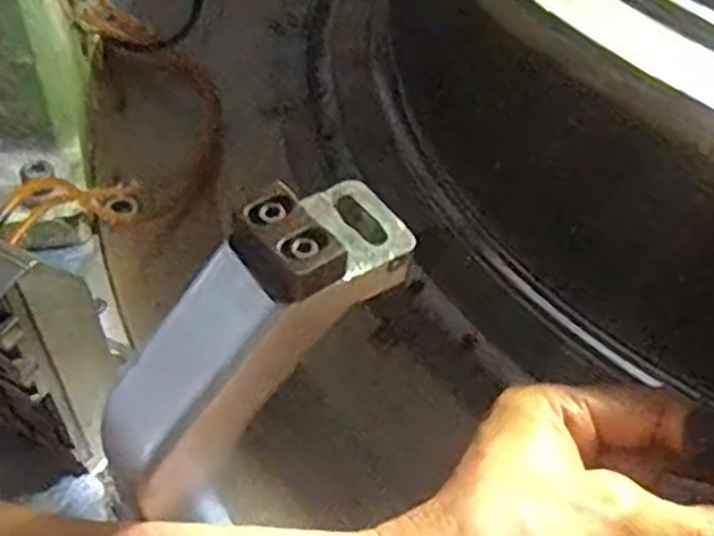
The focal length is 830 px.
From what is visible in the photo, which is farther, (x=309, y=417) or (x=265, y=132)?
(x=265, y=132)

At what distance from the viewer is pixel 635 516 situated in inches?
9.95

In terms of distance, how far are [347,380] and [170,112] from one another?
9.20 inches

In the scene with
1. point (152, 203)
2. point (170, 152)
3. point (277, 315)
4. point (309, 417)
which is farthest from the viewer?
point (170, 152)

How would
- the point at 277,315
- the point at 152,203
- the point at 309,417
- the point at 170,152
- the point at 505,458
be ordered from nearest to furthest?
the point at 277,315, the point at 505,458, the point at 309,417, the point at 152,203, the point at 170,152

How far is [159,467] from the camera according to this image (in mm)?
257

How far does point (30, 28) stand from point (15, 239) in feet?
0.350

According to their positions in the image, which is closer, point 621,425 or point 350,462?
point 621,425

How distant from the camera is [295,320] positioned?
24.6cm

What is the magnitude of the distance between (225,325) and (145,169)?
31.7 centimetres

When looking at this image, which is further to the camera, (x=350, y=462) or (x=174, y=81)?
(x=174, y=81)

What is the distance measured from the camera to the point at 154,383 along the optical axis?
0.843 ft

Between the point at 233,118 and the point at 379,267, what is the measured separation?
314mm

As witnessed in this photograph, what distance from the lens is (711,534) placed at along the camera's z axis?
26.5cm

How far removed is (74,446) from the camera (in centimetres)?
34.6

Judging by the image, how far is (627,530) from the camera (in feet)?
0.824

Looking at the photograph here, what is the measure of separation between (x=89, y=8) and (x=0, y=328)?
387 mm

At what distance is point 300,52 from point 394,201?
0.143 m

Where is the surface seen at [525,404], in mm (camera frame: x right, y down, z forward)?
(57, 47, 292)

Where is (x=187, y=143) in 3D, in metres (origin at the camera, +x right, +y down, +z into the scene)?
(-0.110, -0.080, 0.535)

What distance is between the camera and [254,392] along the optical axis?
25.7 centimetres

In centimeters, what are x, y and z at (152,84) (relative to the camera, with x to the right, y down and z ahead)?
(-13.4, -11.9, 53.8)

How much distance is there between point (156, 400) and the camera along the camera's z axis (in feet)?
0.837
